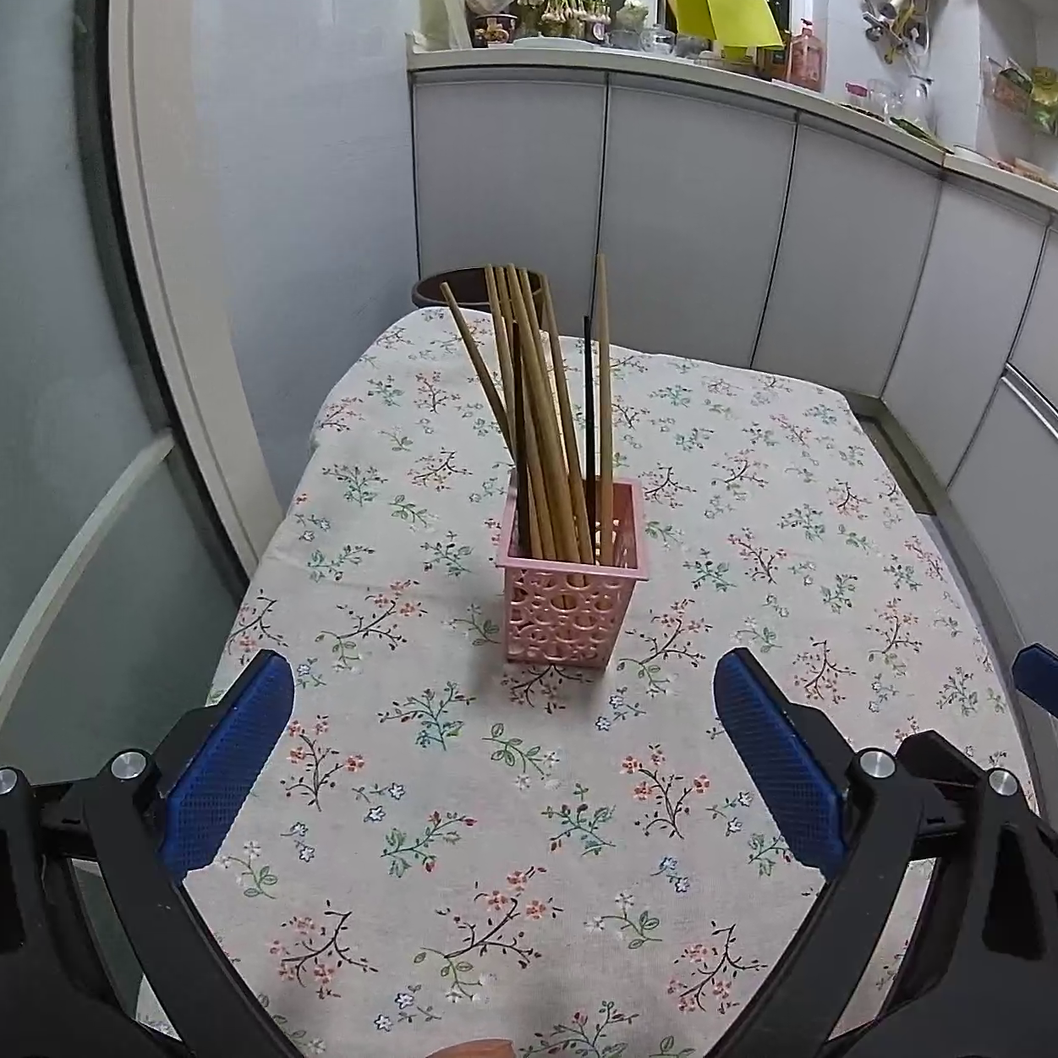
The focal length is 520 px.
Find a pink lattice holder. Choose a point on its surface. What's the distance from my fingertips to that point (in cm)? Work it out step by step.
Where the fingertips would meet: at (505, 649), depth ≈ 13.1 cm
Pink lattice holder: at (565, 613), depth ≈ 28.6 cm
Ahead = object depth − fingertip depth = 28.6 − 13.1 = 15.5 cm
Right of the fingertips ≈ 3.3 cm
Down from the fingertips ≈ 2.1 cm
Straight-line distance = √(ahead² + right² + down²) = √(15.5² + 3.3² + 2.1²) = 16.0 cm
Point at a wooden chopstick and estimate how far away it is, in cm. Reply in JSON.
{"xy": [607, 437], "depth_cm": 29.4}
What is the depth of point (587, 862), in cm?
22.9
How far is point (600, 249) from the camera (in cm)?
100.2
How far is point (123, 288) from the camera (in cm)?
21.9
